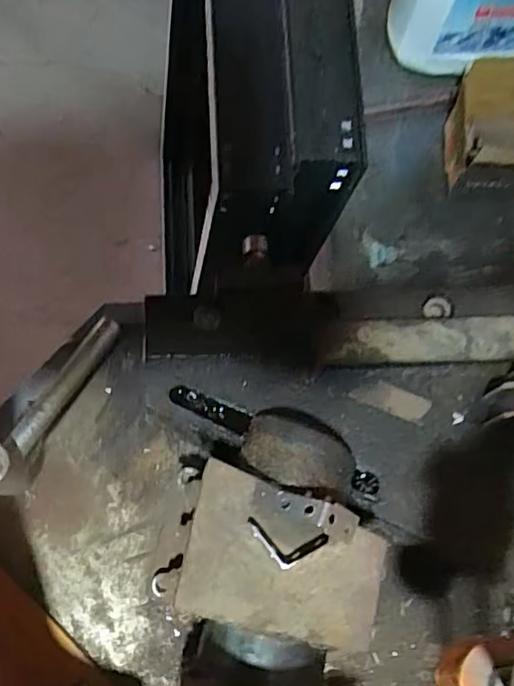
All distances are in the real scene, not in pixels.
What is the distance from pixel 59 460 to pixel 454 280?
0.45m

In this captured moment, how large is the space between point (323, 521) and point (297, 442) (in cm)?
5.4

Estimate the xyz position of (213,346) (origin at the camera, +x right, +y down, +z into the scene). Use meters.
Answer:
(-0.030, 0.006, 0.396)

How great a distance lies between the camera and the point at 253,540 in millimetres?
304

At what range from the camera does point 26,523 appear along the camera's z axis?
1.257ft

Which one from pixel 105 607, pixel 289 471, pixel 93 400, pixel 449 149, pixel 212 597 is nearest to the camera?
pixel 212 597

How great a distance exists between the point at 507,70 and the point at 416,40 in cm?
9.5

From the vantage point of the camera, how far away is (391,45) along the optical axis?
722 millimetres

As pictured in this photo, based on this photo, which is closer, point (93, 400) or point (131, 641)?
point (131, 641)

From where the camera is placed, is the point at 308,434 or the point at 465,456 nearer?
the point at 308,434

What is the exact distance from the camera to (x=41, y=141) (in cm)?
166.1

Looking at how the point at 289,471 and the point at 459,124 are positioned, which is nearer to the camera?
the point at 289,471

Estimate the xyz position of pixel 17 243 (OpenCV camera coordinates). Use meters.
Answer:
(-0.632, -0.246, 1.588)

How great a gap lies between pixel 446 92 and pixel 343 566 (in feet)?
1.86

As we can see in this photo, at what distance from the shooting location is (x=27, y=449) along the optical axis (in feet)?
1.19

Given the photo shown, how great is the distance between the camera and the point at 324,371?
15.44 inches

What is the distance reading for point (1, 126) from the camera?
66.89 inches

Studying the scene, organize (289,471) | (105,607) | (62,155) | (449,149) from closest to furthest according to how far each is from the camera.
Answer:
(289,471) → (105,607) → (449,149) → (62,155)

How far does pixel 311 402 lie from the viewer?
387mm

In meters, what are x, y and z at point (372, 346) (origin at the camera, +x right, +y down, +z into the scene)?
(0.072, 0.007, 0.395)

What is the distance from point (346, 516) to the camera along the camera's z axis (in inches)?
12.31

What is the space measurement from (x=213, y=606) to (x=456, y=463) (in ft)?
0.60

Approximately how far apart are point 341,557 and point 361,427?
0.10 meters
